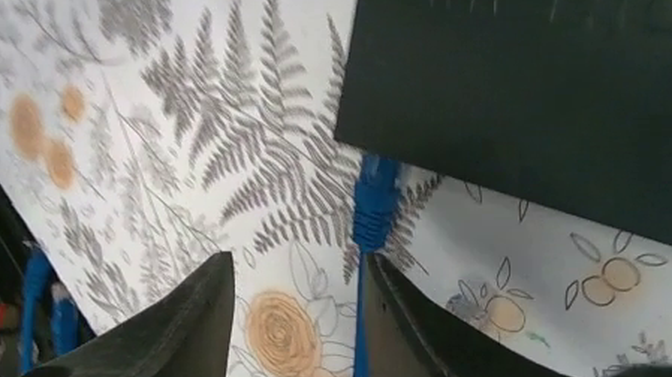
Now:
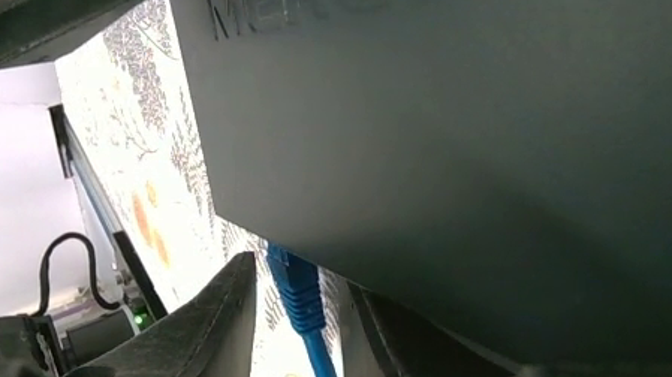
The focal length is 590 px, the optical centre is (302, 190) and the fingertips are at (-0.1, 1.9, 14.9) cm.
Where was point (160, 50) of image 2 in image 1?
out of view
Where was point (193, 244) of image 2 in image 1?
[144, 165]
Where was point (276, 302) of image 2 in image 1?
[283, 225]
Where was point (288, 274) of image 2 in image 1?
[375, 196]
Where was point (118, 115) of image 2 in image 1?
[37, 11]
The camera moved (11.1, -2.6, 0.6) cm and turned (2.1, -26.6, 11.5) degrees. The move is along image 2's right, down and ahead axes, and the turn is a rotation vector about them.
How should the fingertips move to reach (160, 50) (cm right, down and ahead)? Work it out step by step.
Match in image 1: out of view, so can't triangulate
Depth ≈ 24.7 cm
Right of the camera = (x − centre x) × depth ÷ focal length = (160 − 302) × 24.7 ÷ 590 = -5.9 cm
Down from the camera = (y − centre y) × depth ÷ focal length = (50 − 190) × 24.7 ÷ 590 = -5.9 cm
Offset = (right, down, depth) − fingertips = (-5.9, -5.9, 24.7) − (-0.1, 1.9, 14.9) = (-5.8, -7.8, 9.8) cm
Between the fingers? no
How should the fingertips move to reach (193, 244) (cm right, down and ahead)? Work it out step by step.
Match in image 1: (144, 165)
Lens distortion: small
Without the rotation = (144, 165) rotated by (-2.1, 26.6, -11.5) degrees = (422, 191)
Parallax in x = 422 − 193 = 229 px
Pixels from centre = 422 − 302 = 120 px
Depth = (focal length × move right − pixels from centre × move ahead) ÷ parallax = (590 × 11.1 − 120 × 0.6) ÷ 229 = (6549 − 72) ÷ 229 = 6477 ÷ 229 = 28.3 cm
Right of the camera = (x − centre x) × depth ÷ focal length = (193 − 302) × 28.3 ÷ 590 = -5.2 cm
Down from the camera = (y − centre y) × depth ÷ focal length = (244 − 190) × 28.3 ÷ 590 = 2.6 cm
Offset = (right, down, depth) − fingertips = (-5.2, 2.6, 28.3) − (-0.1, 1.9, 14.9) = (-5.1, 0.7, 13.4) cm
Between the fingers? no
